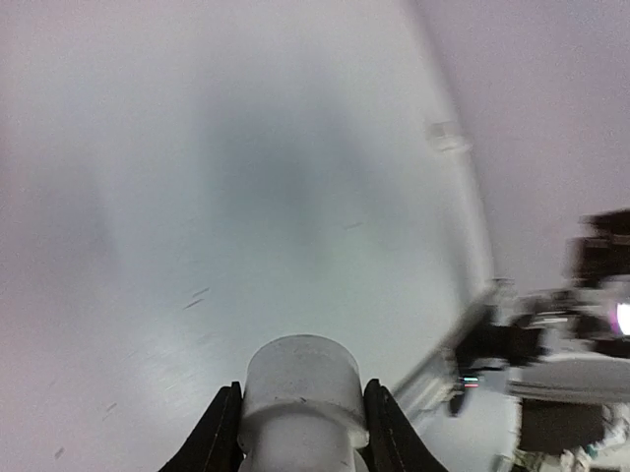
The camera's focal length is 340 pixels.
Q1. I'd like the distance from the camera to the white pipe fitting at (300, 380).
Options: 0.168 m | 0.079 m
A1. 0.079 m

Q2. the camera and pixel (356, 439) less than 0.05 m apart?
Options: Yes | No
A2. No

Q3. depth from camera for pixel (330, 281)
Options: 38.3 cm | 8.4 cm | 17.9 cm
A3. 38.3 cm

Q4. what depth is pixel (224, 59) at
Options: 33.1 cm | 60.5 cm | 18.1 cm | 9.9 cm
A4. 33.1 cm

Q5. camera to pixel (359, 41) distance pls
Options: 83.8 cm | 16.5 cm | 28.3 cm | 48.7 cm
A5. 48.7 cm

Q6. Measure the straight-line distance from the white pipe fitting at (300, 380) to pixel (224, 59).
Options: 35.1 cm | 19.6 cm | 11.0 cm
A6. 35.1 cm

